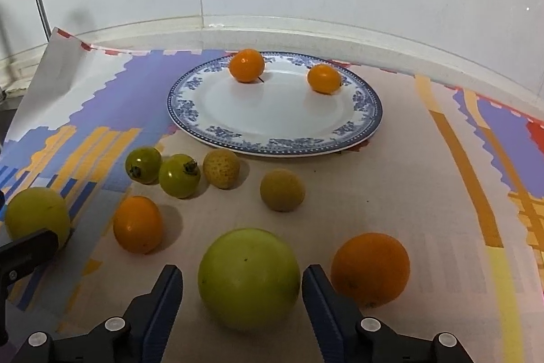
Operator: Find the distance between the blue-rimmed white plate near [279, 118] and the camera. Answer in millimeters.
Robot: 249 millimeters
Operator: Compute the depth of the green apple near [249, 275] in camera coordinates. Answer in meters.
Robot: 0.106 meters
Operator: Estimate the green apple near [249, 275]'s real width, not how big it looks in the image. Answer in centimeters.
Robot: 4.4 centimeters
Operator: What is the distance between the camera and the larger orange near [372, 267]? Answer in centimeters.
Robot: 11.3 centimeters
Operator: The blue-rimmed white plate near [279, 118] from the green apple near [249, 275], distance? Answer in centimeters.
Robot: 17.9 centimeters
